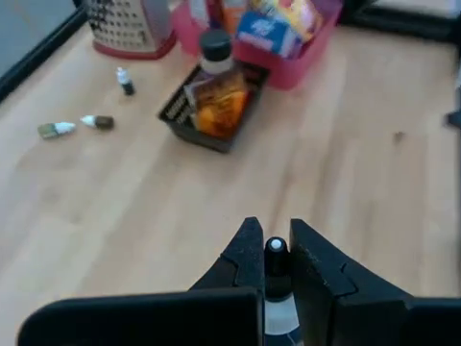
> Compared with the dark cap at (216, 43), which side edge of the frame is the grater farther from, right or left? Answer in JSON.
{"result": "right"}
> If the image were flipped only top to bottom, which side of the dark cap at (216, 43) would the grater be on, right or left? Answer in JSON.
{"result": "left"}
